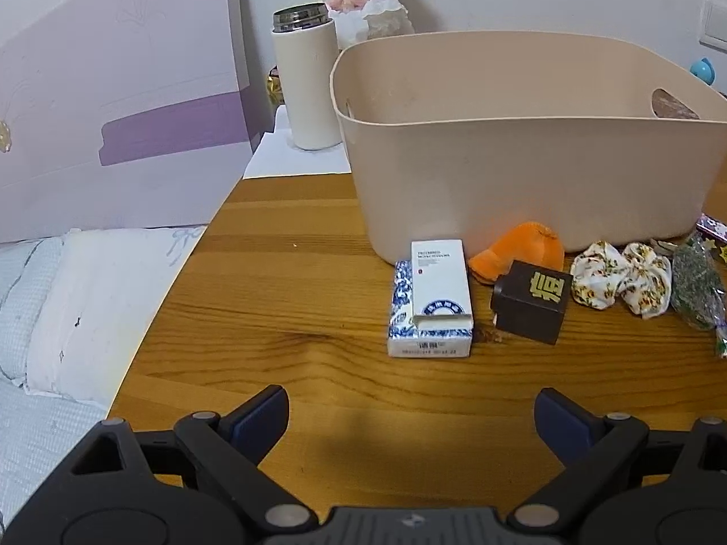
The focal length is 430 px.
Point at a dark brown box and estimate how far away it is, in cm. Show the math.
Pixel: (532, 301)
Endpoints: (492, 291), (564, 310)
Size in pixels = sqrt((564 - 492)^2 + (310 - 291)^2) = 74 px
True size: about 4.3 cm
Depth = focal length * true size / size in pixels = 430 * 4.3 / 74 = 25.0 cm
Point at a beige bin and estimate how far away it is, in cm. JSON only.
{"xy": [532, 170], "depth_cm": 22.6}
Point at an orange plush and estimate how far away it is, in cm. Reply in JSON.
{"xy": [518, 255], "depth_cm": 25.4}
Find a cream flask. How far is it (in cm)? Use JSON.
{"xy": [306, 79], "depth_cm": 37.1}
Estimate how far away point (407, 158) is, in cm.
21.6
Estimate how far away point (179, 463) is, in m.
0.084
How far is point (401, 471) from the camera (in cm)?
20.2
